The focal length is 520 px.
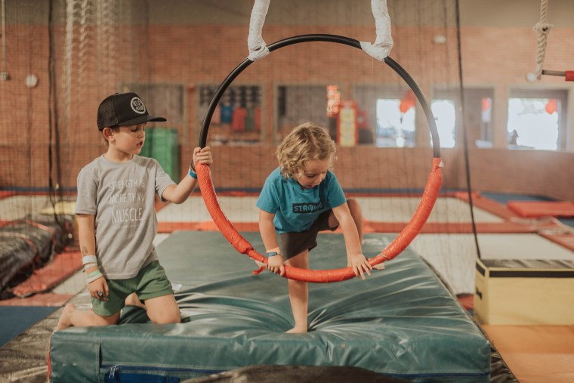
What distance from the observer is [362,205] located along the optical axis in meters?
7.05

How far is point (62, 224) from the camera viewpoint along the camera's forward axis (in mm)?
4352

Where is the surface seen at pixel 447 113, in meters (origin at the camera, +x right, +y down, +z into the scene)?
(3.01, -1.46, 9.70)

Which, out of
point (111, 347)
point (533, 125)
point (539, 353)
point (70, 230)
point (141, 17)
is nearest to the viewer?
point (111, 347)

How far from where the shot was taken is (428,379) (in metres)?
1.72

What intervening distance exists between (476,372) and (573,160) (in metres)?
6.09

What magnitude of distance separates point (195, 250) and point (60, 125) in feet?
19.5

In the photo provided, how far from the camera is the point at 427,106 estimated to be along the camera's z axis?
5.94 ft

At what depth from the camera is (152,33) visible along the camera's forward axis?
8.82 m

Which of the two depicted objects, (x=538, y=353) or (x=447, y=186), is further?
(x=447, y=186)

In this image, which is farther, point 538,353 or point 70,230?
point 70,230

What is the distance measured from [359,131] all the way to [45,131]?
5444mm

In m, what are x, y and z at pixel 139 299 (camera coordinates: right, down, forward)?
(-0.57, 0.42, 2.00)

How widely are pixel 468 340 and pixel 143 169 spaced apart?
130cm

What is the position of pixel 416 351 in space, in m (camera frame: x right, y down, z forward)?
(0.43, 0.53, 1.70)

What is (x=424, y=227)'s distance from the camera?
17.2ft

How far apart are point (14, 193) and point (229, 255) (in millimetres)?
5567

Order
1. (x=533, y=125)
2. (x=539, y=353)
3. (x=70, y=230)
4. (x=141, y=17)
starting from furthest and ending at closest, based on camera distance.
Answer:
(x=533, y=125)
(x=141, y=17)
(x=70, y=230)
(x=539, y=353)

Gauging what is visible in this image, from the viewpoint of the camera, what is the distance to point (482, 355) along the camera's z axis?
171 centimetres

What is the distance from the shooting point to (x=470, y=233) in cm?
515

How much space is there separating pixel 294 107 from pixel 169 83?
7.33 feet

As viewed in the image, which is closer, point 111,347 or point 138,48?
point 111,347

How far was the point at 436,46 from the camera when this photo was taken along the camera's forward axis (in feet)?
29.2
